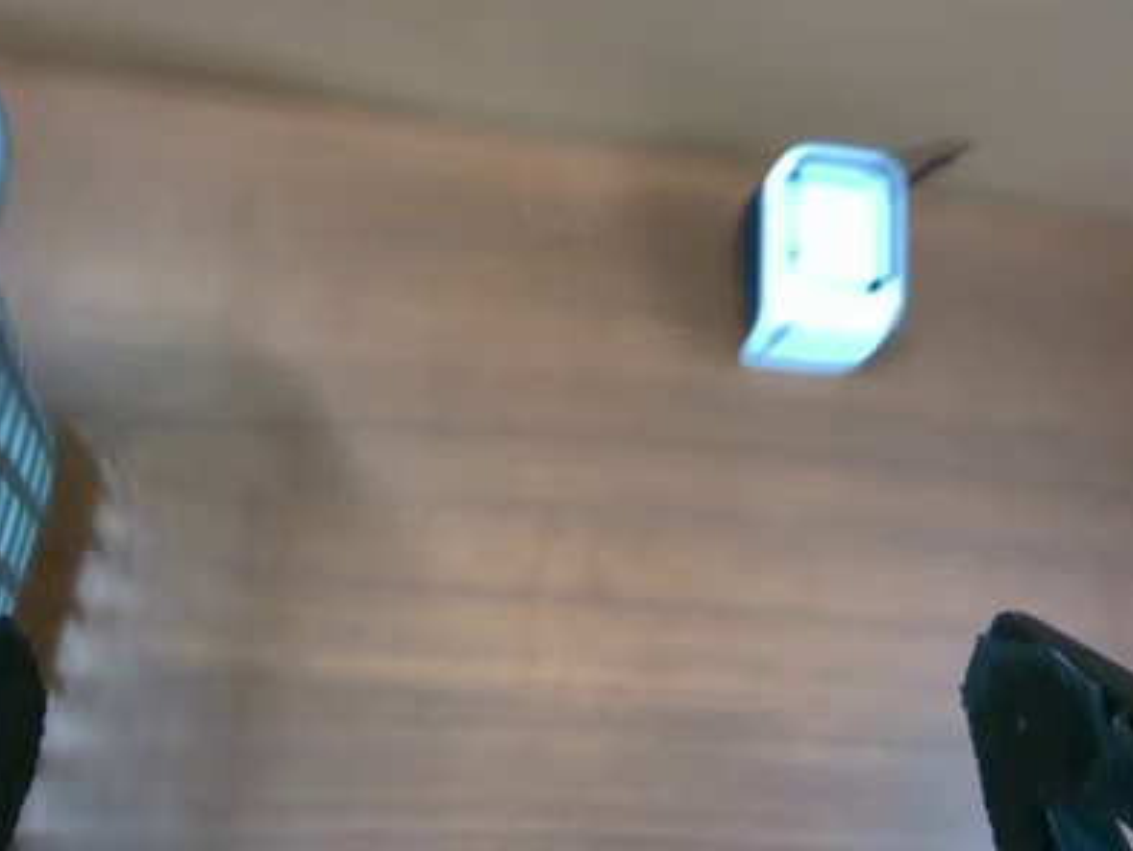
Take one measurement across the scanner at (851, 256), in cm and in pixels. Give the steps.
Real span ≈ 14.9 cm
Edges: (849, 371), (854, 146)
Span in pixels = √((854 − 849)² + (371 − 146)²) = 225 px
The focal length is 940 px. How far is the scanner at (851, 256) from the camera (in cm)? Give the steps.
Depth = focal length × real span ÷ span in pixels = 940 × 14.9 ÷ 225 = 62.2 cm
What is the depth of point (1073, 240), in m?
0.731
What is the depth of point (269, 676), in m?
0.501
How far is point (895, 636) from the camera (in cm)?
56.4
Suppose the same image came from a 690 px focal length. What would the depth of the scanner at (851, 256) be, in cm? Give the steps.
Depth = focal length × real span ÷ span in pixels = 690 × 14.9 ÷ 225 = 45.7 cm
